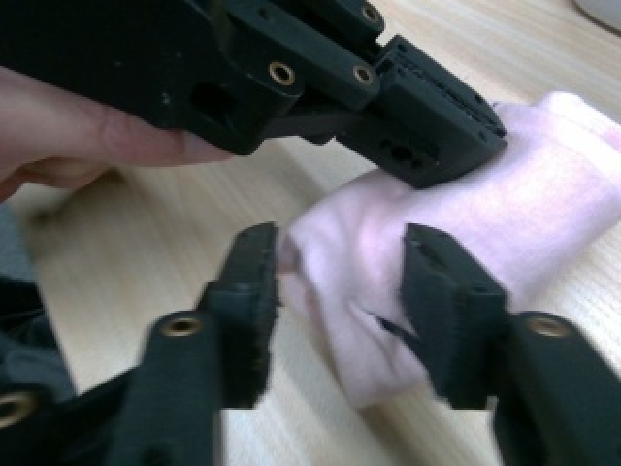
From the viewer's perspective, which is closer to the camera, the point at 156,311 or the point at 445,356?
the point at 445,356

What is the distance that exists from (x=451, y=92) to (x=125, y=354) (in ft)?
0.41

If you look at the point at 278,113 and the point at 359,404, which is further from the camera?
the point at 359,404

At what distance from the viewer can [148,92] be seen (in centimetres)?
6.7

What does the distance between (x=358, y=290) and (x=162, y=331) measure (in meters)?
0.05

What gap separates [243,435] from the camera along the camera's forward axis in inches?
4.75

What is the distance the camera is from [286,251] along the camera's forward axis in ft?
0.39

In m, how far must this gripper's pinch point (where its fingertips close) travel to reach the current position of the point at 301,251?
0.01

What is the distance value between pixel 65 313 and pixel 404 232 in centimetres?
12.4

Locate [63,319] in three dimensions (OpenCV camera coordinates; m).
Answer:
(-0.089, 0.031, 0.149)

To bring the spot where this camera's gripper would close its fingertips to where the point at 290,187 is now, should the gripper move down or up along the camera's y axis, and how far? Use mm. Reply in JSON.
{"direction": "up", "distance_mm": 23}

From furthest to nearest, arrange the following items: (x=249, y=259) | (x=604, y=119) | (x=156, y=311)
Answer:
(x=156, y=311)
(x=604, y=119)
(x=249, y=259)

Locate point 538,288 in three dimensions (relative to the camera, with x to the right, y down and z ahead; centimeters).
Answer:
(5.5, 1.3, 10.3)

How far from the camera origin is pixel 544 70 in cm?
15.5

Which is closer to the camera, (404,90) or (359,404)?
(404,90)

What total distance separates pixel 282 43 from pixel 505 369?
0.220ft

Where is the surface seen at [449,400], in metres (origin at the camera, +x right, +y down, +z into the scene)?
(0.027, 0.033, 0.082)

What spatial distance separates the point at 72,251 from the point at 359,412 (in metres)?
0.12

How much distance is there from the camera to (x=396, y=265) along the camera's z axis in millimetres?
105

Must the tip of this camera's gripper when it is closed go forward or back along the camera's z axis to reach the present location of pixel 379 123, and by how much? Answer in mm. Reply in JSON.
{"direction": "back", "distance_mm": 25}

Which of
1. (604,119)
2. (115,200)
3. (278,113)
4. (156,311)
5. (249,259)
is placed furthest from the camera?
(115,200)

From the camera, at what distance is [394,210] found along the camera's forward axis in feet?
0.36

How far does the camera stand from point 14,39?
0.201 feet

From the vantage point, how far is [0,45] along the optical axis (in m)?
0.06

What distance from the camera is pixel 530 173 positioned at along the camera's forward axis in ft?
0.33

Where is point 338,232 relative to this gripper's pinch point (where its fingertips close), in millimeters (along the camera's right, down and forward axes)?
(0, -7, 1)

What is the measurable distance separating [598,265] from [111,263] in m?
0.16
